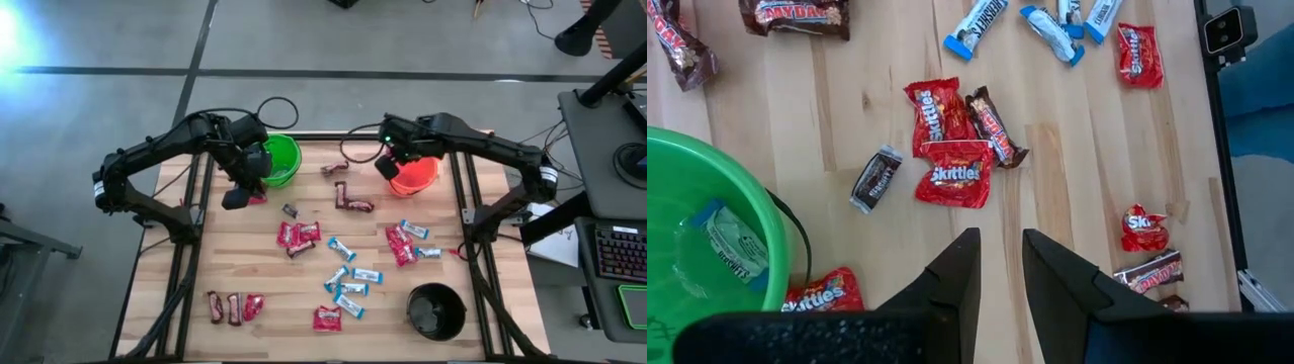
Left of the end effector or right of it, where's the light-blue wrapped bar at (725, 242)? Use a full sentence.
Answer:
The light-blue wrapped bar at (725, 242) is positioned to the gripper's left.
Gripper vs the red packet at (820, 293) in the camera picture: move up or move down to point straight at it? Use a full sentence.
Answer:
Pointing the TCP at the red packet at (820, 293) means moving it in the image down.
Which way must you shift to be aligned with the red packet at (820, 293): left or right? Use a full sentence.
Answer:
Measured against the claw, the red packet at (820, 293) lies left.
